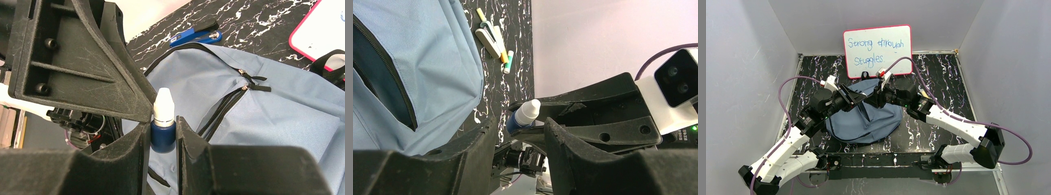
the spot at pixel (315, 21) distance from viewpoint ... 369 millimetres.
3D distance between the blue stapler at (195, 37) and the spot at pixel (336, 112) ... 354 millimetres.
estimated depth of the small bottle at (164, 122) ... 131 millimetres.
camera-to-blue stapler at (195, 37) distance ... 500 millimetres.
farther of the spot at pixel (164, 164) and the spot at pixel (298, 12) ... The spot at pixel (298, 12).
additional distance the spot at pixel (57, 132) beyond the spot at pixel (336, 112) ... 264 millimetres.
